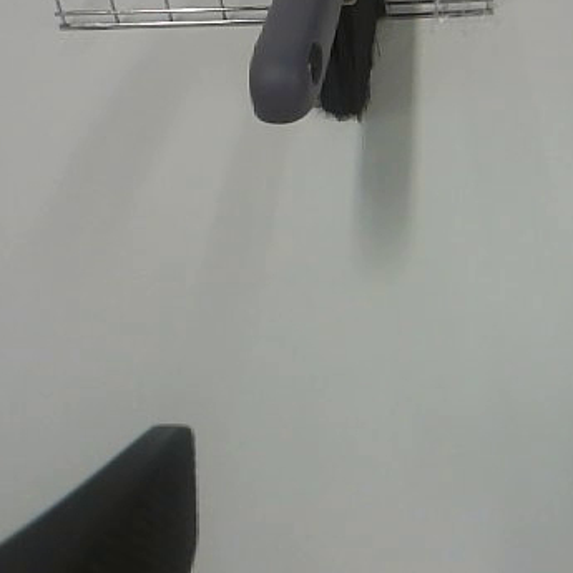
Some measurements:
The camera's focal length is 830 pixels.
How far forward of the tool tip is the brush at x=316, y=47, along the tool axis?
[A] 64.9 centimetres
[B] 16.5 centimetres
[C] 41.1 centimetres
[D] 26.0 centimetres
[D] 26.0 centimetres
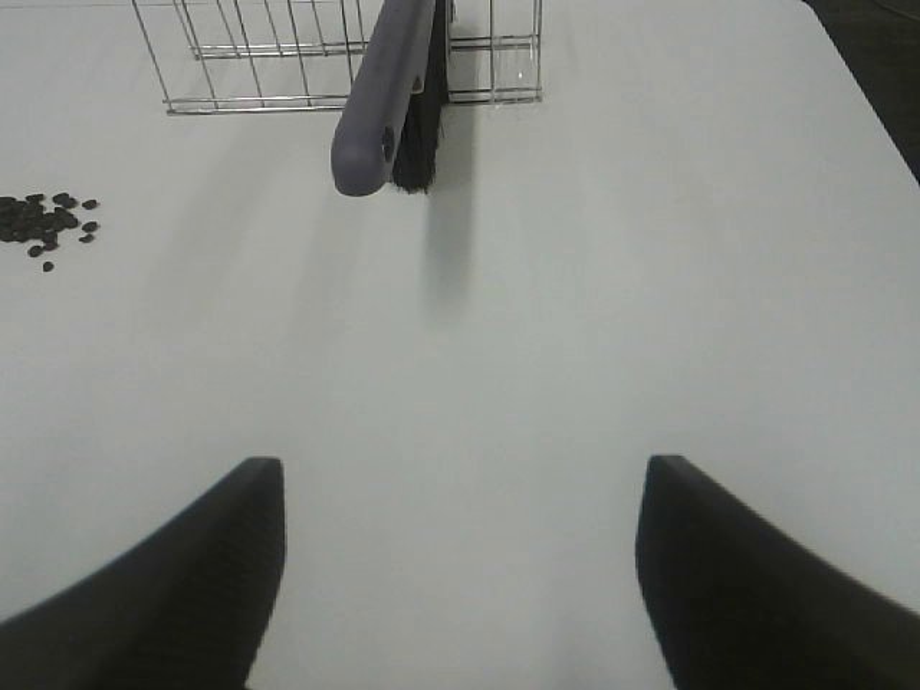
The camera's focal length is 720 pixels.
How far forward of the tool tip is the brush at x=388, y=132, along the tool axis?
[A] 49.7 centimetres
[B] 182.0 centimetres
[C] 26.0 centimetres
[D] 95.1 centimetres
[C] 26.0 centimetres
